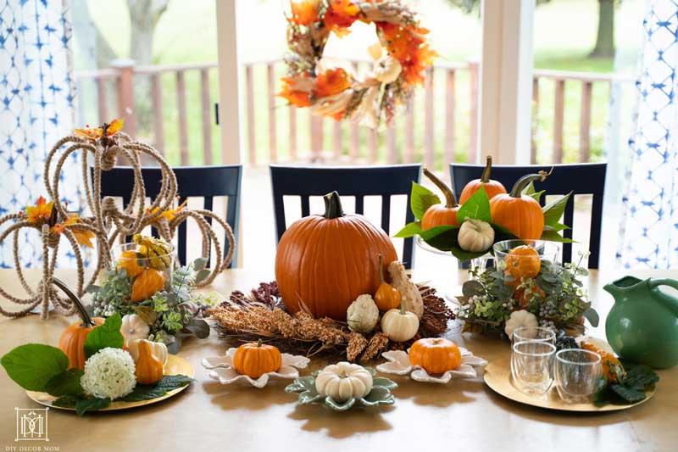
<question>Do you know how wide the large orange pumpkin at 330,261 is, in m?</question>
<answer>0.25 m</answer>
<question>Estimate how far from the lens the flower-shaped ceramic plate at 365,401 is. Give it in m.</question>
<answer>2.05 m</answer>
<question>Which is at a greater distance from the camera, the large orange pumpkin at 330,261 or the gold charger plate at 547,400?</question>
<answer>The large orange pumpkin</answer>
<question>From the image, estimate how long the white scalloped plate at 425,376 really is. Give it in m.</question>
<answer>0.22 m</answer>
<question>How long does the flower-shaped ceramic plate at 365,401 measure from end to end, in m?</question>
<answer>0.20 m</answer>
<question>Estimate, in the real 3D scene, the distance from the white scalloped plate at 425,376 to the gold charger plate at 547,400. Give it in m.</question>
<answer>0.24 m</answer>
